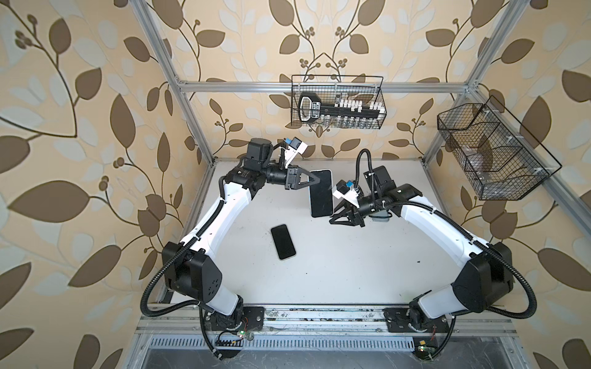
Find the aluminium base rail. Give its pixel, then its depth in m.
(356, 320), 0.760 m
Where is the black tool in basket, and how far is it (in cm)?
(311, 108), 84.8 cm
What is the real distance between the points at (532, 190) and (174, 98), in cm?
129.7
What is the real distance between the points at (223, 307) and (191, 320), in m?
0.269
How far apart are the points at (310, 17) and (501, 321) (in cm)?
120.9
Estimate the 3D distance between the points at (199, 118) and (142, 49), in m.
0.334
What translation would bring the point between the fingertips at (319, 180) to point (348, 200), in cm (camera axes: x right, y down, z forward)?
8.4, 5.7, -0.9
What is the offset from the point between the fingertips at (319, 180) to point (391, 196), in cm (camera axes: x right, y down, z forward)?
17.8, 4.0, -8.7
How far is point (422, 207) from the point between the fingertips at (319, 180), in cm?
27.7
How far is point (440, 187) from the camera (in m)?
1.153
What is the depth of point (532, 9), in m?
0.695
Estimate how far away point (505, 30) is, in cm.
75.8
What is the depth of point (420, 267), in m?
0.873
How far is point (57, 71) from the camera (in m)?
0.506
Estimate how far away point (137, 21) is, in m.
0.746
